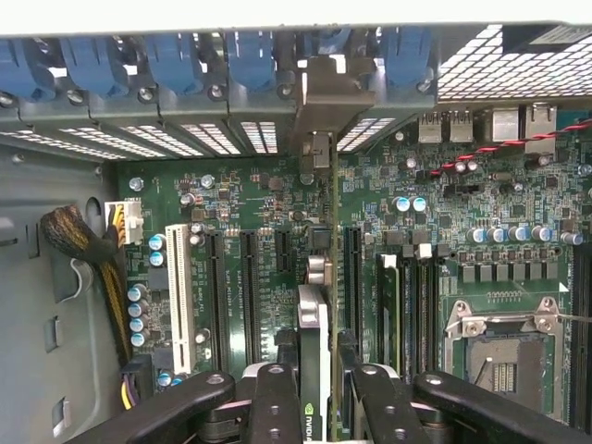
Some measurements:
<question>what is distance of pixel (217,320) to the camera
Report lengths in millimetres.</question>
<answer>Looks like 218 millimetres.</answer>
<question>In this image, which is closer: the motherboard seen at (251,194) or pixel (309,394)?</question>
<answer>Pixel (309,394) is closest.</answer>
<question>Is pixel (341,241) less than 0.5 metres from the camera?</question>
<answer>Yes</answer>
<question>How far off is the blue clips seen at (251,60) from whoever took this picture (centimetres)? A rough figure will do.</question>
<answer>Approximately 9 centimetres.</answer>
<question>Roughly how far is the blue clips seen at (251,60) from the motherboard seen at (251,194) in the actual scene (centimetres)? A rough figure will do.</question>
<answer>Roughly 13 centimetres in a straight line.</answer>
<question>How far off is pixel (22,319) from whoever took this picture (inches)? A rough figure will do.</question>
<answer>That's 6 inches.</answer>
